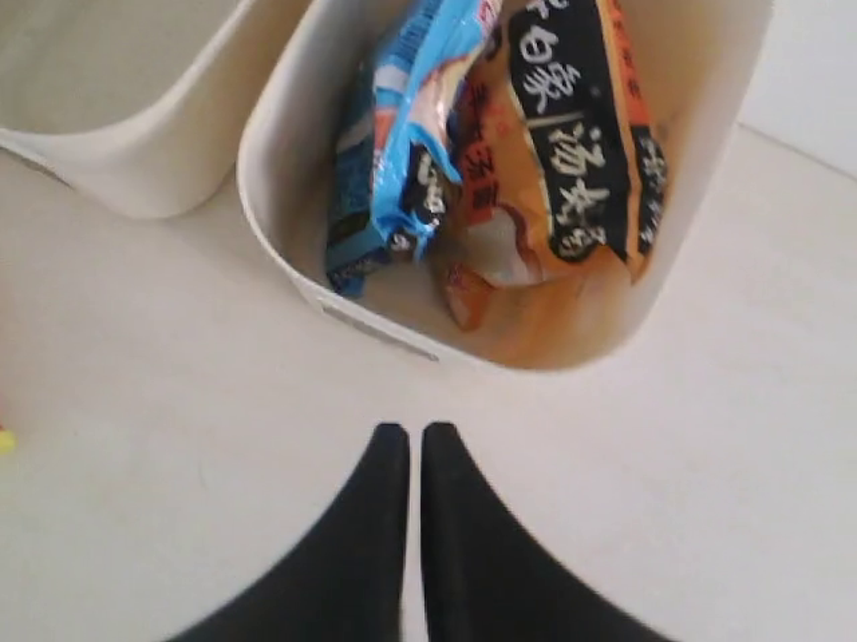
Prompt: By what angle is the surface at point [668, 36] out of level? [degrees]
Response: 58

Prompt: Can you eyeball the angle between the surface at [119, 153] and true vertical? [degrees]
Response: 6

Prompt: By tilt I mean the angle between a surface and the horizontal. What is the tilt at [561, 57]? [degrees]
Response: 37

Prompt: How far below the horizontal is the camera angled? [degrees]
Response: 79

